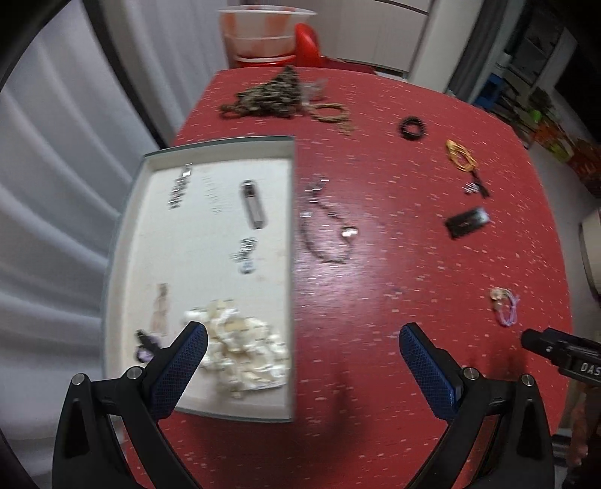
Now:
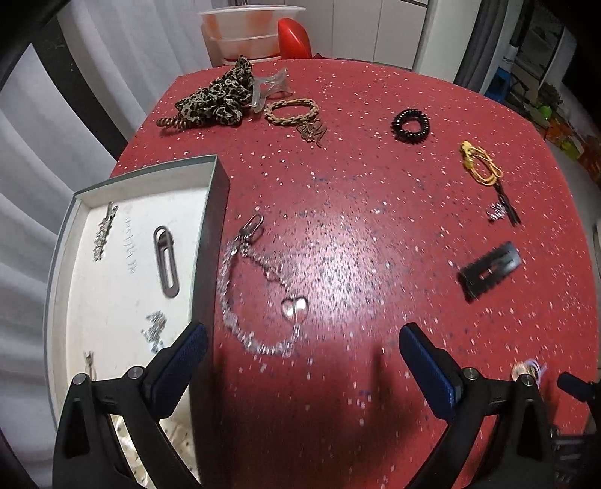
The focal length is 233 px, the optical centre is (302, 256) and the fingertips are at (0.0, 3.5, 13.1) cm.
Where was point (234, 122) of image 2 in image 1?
[288, 115]
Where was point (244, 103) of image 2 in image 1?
[295, 102]
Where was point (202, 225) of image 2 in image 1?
[288, 181]
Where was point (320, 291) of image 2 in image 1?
[362, 224]
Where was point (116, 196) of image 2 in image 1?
[190, 160]
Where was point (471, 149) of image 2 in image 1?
[454, 146]
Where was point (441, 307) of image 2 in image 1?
[435, 240]
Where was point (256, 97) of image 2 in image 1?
[306, 99]
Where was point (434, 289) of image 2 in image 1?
[429, 228]
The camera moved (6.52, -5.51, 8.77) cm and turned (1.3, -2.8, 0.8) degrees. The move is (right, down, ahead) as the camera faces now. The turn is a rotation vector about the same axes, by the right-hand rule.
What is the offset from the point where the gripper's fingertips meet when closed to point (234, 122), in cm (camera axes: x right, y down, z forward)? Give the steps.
Same point in image 1: (288, 115)
Lens distortion: too large to triangulate
Estimated depth: about 21.5 cm
Right of the camera: about -7.4 cm
Down from the camera: about -14.6 cm
From the fingertips = (right, down, depth) - fingertips = (-7.4, -14.6, 21.5) - (0.0, 3.5, 13.1) = (-7.4, -18.1, 8.4) cm
Between the fingers? no
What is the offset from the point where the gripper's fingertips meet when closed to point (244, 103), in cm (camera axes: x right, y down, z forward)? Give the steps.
Same point in image 1: (295, 102)
Lens distortion: too large to triangulate
Estimated depth: about 21.0 cm
Right of the camera: about -6.4 cm
Down from the camera: about -16.9 cm
From the fingertips = (right, down, depth) - fingertips = (-6.4, -16.9, 21.0) - (0.0, 3.5, 13.1) = (-6.4, -20.4, 7.9) cm
Between the fingers? no
